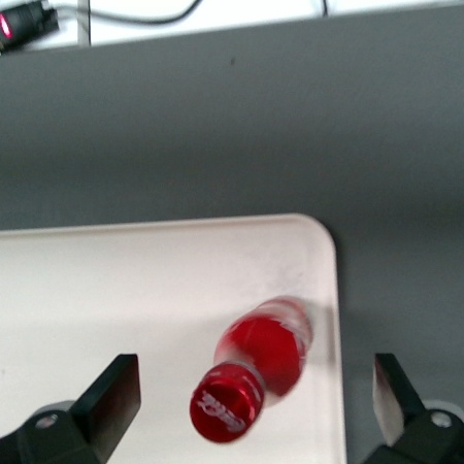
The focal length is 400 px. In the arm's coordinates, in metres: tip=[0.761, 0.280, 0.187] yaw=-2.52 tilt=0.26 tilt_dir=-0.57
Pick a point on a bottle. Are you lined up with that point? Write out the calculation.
Bottle: pixel (254, 400)
Going straight down, the gripper lands at: (272, 333)
Gap right in the picture ≈ -0.002 m
Gap up in the picture ≈ -0.020 m
Picture right, in the arm's axes = (cos(yaw), sin(yaw)) = (cos(-2.52), sin(-2.52)) = (-0.813, -0.582)
Picture up, in the arm's axes = (-sin(yaw), cos(yaw)) = (0.582, -0.813)
Move = gap right × picture right + gap up × picture up = -0.002 × (-0.813, -0.582) + (-0.020) × (0.582, -0.813) = (-0.010, 0.017) m
New position = tip + move = (0.761, 0.280) + (-0.010, 0.017) = (0.751, 0.297) m
Distance to move = √((-0.010)² + 0.017²) = 0.01972 m
Lined up (within 0.02 m)? 0.01972 < 0.02, so yes
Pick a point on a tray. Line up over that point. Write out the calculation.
Tray: pixel (98, 298)
Going straight down, the gripper lands at: (272, 333)
Gap right in the picture ≈ -0.172 m
Gap up in the picture ≈ 0.012 m
Picture right, in the arm's axes = (cos(yaw), sin(yaw)) = (cos(-2.52), sin(-2.52)) = (-0.813, -0.582)
Picture up, in the arm's axes = (-sin(yaw), cos(yaw)) = (0.582, -0.813)
Move = gap right × picture right + gap up × picture up = -0.172 × (-0.813, -0.582) + 0.012 × (0.582, -0.813) = (0.147, 0.090) m
New position = tip + move = (0.761, 0.280) + (0.147, 0.090) = (0.908, 0.370) m
Distance to move = √(0.147² + 0.090²) = 0.172 m
Already lined up (within 0.02 m)? 0.172 ≥ 0.02, so no
